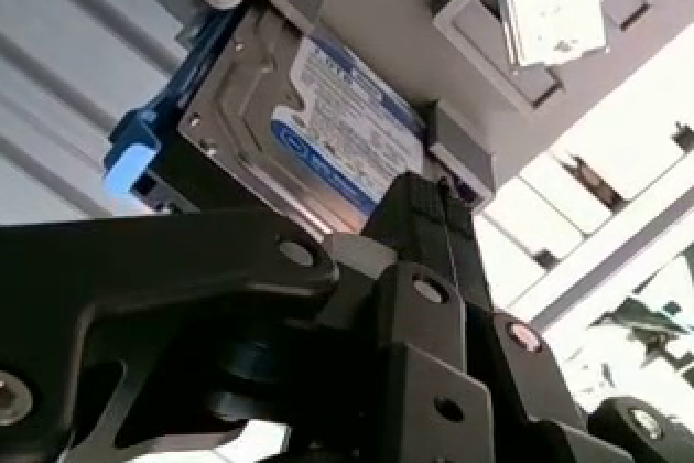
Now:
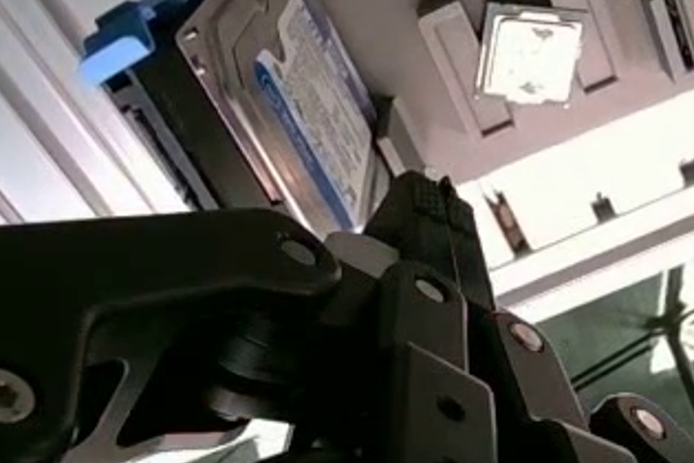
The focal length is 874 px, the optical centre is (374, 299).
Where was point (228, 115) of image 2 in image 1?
[251, 182]
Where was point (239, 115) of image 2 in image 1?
[263, 178]
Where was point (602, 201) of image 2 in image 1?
[683, 130]
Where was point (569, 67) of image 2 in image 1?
[596, 11]
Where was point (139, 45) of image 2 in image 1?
[146, 148]
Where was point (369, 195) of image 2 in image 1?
hidden
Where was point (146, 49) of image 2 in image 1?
[153, 150]
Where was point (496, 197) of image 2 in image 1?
[574, 160]
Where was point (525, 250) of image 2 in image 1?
[620, 203]
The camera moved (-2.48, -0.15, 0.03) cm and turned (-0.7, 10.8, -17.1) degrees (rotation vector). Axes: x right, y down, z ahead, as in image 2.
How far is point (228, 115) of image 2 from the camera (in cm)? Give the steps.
In image 1: (251, 182)
Lens distortion: small
Corrected for the turn = (251, 182) rotated by (0.7, -10.8, 17.1) degrees = (123, 109)
Disparity in x = 123 - 228 = -105 px
Pixels from centre = 123 - 374 = -251 px
Depth = (focal length * move right - pixels from centre * move ahead) / disparity = (874 * (-2.48) - (-251) * 0.03) / (-105) = (-2167.52 - (-7.53)) / (-105) = -2159.99 / (-105) = 20.6 cm
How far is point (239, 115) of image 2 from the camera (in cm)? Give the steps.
In image 1: (263, 178)
Lens distortion: small
Corrected for the turn = (263, 178) rotated by (0.7, -10.8, 17.1) degrees = (136, 109)
Disparity in x = 136 - 239 = -103 px
Pixels from centre = 136 - 374 = -238 px
Depth = (focal length * move right - pixels from centre * move ahead) / disparity = (874 * (-2.48) - (-238) * 0.03) / (-103) = (-2167.52 - (-7.14)) / (-103) = -2160.38 / (-103) = 21.0 cm
